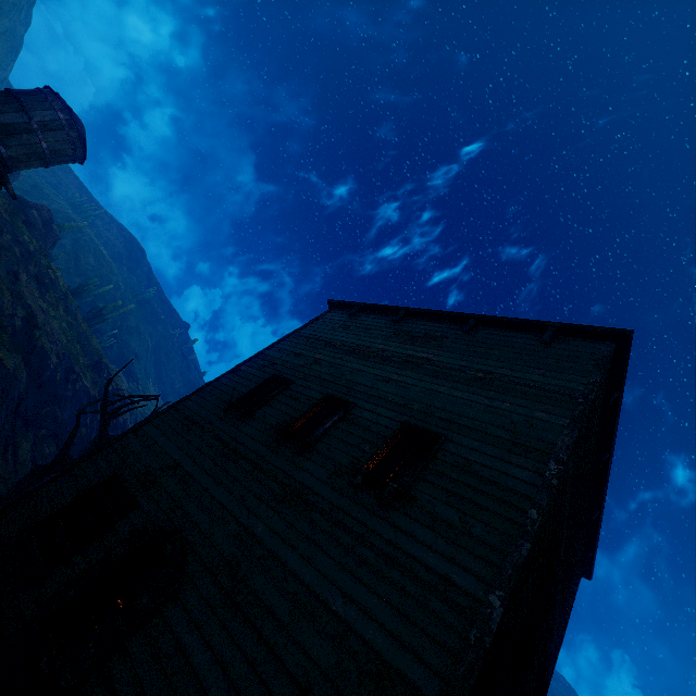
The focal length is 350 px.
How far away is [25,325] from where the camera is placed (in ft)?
68.3

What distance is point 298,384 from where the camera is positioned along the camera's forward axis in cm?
827

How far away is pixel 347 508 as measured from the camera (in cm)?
498

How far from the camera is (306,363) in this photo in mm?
9078

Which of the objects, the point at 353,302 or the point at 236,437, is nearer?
the point at 236,437

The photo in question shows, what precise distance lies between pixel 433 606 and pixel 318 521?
1.82 m

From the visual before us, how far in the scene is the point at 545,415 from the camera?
566cm

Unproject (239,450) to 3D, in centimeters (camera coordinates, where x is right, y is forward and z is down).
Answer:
(-206, 662, 196)

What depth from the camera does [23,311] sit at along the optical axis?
2122cm

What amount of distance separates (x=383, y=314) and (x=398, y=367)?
3154 millimetres

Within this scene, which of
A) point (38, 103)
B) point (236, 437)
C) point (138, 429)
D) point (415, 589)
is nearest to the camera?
point (415, 589)

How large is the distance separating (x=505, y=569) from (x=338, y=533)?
2037 mm

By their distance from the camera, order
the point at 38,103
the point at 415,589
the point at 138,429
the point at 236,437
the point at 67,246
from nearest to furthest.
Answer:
the point at 415,589 → the point at 236,437 → the point at 138,429 → the point at 38,103 → the point at 67,246

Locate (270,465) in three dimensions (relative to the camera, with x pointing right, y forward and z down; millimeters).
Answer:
(-1363, 6102, 2069)

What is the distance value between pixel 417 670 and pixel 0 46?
103362 mm

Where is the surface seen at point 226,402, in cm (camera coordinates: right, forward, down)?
(-289, 830, 131)

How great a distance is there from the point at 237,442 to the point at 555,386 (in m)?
6.04

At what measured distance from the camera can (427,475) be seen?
16.9 ft

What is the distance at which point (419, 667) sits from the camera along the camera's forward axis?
329cm

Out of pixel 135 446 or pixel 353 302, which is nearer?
pixel 135 446

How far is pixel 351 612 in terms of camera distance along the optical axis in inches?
150

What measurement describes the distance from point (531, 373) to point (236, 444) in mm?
5874

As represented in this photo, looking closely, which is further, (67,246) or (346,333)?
(67,246)
